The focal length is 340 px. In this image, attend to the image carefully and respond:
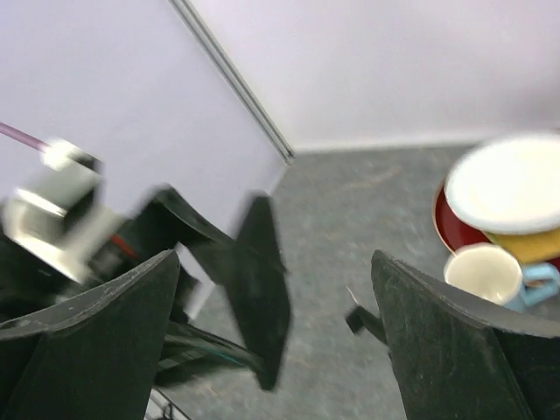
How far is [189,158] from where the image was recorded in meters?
0.856

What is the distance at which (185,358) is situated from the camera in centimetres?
22.7

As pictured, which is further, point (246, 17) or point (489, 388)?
point (246, 17)

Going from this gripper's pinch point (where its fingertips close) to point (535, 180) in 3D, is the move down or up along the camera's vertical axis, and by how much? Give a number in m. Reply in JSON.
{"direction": "up", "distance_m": 0.068}

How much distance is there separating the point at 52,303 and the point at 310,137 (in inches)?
32.17

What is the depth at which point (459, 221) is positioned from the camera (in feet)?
1.931

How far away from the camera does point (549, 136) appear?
0.531 metres

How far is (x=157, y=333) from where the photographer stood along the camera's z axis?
4.91 inches

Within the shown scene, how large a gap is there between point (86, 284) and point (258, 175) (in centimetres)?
81.9

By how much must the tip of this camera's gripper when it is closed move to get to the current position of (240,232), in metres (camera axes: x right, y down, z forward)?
(-0.020, -0.008, 0.047)

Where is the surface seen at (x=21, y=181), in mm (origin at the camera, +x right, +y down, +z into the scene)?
(-469, -53, 618)

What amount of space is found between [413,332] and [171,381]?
19.3cm

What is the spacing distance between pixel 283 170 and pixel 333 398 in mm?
636

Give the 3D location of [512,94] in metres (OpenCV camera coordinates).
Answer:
(0.421, -0.209, 0.609)

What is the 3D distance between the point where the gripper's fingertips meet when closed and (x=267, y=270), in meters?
0.067

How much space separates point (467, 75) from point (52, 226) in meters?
0.689

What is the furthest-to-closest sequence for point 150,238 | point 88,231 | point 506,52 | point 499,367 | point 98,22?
point 98,22 → point 506,52 → point 150,238 → point 88,231 → point 499,367

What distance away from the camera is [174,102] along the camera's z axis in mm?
816

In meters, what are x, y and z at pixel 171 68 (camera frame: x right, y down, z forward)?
(-0.252, -0.336, 0.804)

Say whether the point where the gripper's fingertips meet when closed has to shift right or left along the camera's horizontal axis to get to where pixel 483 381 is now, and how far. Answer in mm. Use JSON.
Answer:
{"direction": "right", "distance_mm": 44}

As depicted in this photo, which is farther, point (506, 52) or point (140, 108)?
point (140, 108)

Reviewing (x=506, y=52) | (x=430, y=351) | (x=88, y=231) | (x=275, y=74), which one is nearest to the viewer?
(x=430, y=351)

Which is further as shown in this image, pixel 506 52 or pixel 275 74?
pixel 275 74

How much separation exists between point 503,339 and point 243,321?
0.529 feet

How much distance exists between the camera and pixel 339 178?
0.848 metres

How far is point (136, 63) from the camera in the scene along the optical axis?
74.4cm

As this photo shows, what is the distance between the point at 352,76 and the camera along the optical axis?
2.463ft
